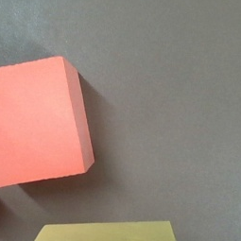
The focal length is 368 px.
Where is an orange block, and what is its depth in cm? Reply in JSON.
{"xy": [21, 122], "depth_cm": 19.1}
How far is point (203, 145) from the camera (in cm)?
25.1
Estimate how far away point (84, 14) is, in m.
0.243
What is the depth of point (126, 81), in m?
0.247
